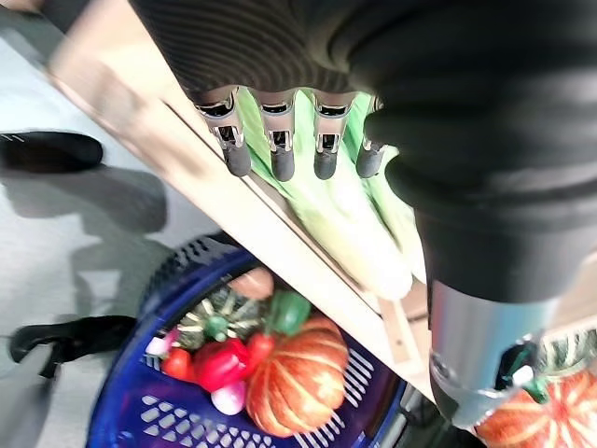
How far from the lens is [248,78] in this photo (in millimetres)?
81

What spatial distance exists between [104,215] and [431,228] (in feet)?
2.12

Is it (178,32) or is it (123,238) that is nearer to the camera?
(178,32)

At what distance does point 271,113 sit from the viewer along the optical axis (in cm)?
12.9

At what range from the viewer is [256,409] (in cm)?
50.3

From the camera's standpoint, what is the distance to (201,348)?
0.50 m

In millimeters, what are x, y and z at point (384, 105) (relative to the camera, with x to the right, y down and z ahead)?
(16, -28, 60)

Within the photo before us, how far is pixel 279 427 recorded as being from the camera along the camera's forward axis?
19.41 inches

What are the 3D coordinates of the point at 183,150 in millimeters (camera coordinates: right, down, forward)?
(-80, -60, 192)

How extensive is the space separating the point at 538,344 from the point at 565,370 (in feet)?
1.62

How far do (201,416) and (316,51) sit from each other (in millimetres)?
520

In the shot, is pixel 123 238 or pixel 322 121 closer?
pixel 322 121

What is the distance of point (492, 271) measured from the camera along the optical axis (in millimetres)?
59

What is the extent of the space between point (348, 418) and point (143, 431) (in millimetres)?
356

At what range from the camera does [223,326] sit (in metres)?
0.51

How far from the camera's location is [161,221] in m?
0.61

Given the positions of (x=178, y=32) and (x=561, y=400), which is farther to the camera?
(x=561, y=400)

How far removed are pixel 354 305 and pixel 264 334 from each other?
258 mm

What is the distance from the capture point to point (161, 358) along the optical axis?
1.551 ft

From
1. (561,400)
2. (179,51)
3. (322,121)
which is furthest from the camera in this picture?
(561,400)

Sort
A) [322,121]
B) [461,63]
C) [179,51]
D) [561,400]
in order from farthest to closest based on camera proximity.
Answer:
[561,400], [322,121], [179,51], [461,63]

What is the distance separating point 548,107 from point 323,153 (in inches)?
4.83

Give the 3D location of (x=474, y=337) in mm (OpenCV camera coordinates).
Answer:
(39, 22, 68)
